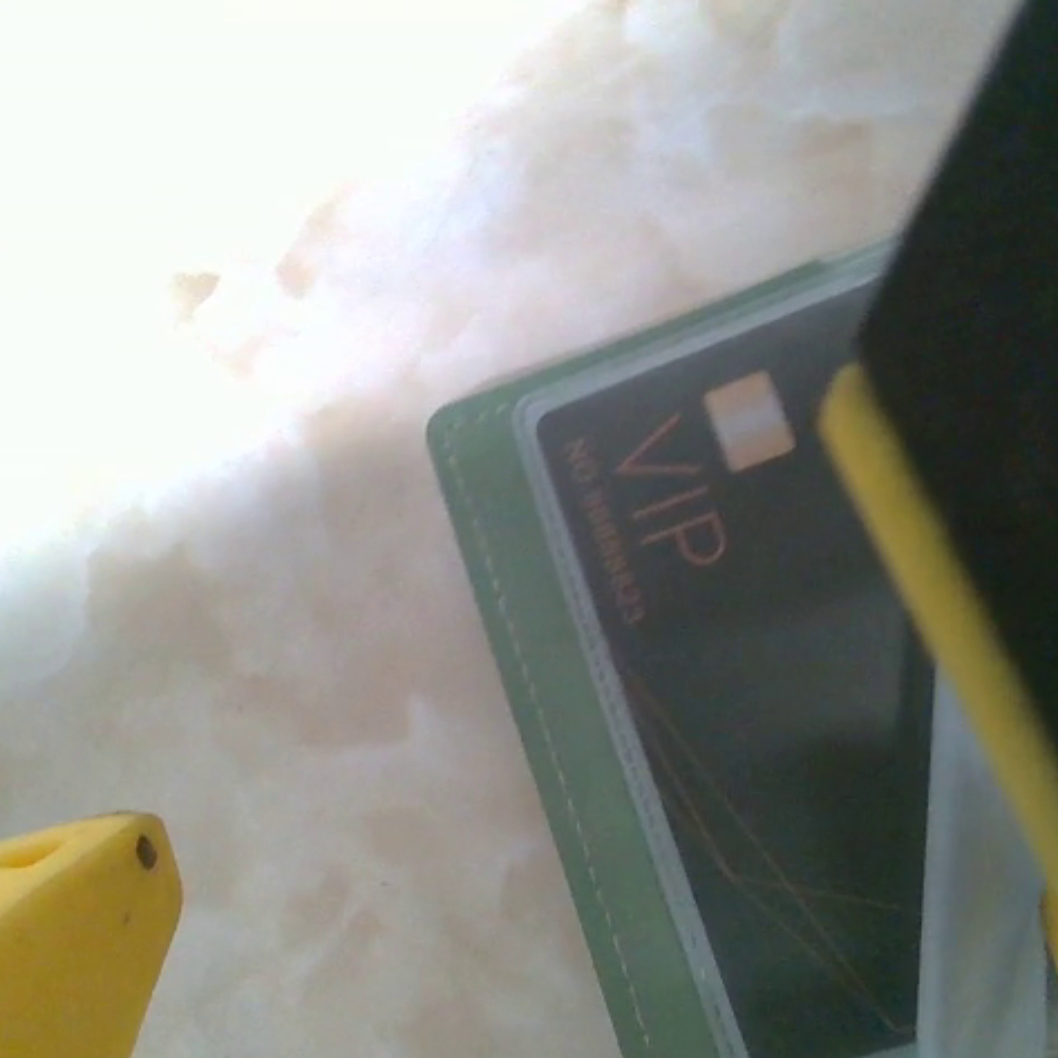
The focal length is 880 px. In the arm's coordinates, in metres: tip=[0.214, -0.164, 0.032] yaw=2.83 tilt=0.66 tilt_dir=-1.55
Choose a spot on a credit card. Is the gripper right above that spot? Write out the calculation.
Credit card: at (743, 672)
Going straight down, the gripper lands at: (639, 841)
Gap right in the picture ≈ 0.013 m
Gap up in the picture ≈ 0.021 m
Picture right, in the arm's axes = (cos(yaw), sin(yaw)) = (cos(2.83), sin(2.83)) = (-0.952, 0.307)
Picture up, in the arm's axes = (-sin(yaw), cos(yaw)) = (-0.307, -0.952)
Move = gap right * picture right + gap up * picture up = 0.013 * (-0.952, 0.307) + 0.021 * (-0.307, -0.952) = (-0.019, -0.016) m
New position = tip + move = (0.214, -0.164) + (-0.019, -0.016) = (0.195, -0.180) m
Length of the move = sqrt((-0.019)^2 + (-0.016)^2) = 0.025 m
Lined up (within 0.02 m)? 0.025 >= 0.02, so no
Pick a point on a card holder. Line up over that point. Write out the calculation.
Card holder: at (540, 672)
Going straight down, the gripper lands at: (639, 841)
Gap right in the picture ≈ -0.013 m
Gap up in the picture ≈ 0.021 m
Picture right, in the arm's axes = (cos(yaw), sin(yaw)) = (cos(2.83), sin(2.83)) = (-0.952, 0.307)
Picture up, in the arm's axes = (-sin(yaw), cos(yaw)) = (-0.307, -0.952)
Move = gap right * picture right + gap up * picture up = -0.013 * (-0.952, 0.307) + 0.021 * (-0.307, -0.952) = (0.006, -0.024) m
New position = tip + move = (0.214, -0.164) + (0.006, -0.024) = (0.220, -0.188) m
Length of the move = sqrt(0.006^2 + (-0.024)^2) = 0.025 m
Lined up before moving (within 0.02 m)? 0.025 >= 0.02, so no
